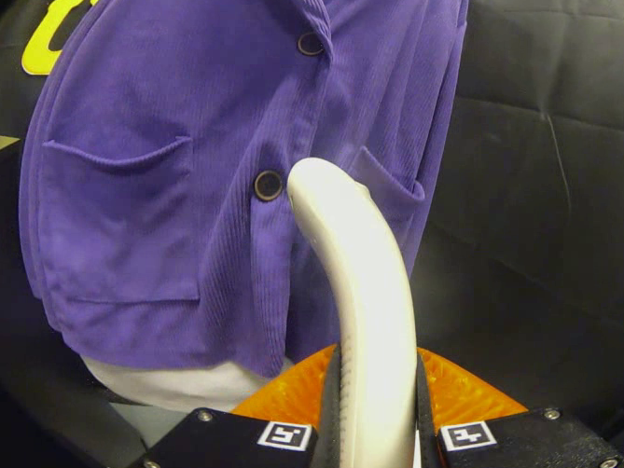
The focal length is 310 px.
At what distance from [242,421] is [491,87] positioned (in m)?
0.746

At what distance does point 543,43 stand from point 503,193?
41.8 cm

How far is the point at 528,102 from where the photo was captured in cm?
44.7

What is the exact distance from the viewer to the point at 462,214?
0.608 metres

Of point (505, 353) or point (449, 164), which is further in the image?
point (449, 164)

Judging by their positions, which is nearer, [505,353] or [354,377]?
[354,377]

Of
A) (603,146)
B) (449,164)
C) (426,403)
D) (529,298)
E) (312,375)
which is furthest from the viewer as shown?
(449,164)

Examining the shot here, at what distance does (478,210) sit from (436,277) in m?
0.209

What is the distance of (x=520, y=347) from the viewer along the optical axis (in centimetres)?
47.7

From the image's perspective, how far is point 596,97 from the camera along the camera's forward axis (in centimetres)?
31.6

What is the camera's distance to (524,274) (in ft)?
1.575

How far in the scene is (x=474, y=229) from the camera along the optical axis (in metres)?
0.582

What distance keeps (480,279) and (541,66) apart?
553 millimetres

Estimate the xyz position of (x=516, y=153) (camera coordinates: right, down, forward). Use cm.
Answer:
(39.8, -18.4, 48.7)

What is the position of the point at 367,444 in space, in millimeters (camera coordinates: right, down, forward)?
(14, 85, 82)

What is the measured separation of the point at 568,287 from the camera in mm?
399

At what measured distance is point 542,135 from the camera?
43.2 cm
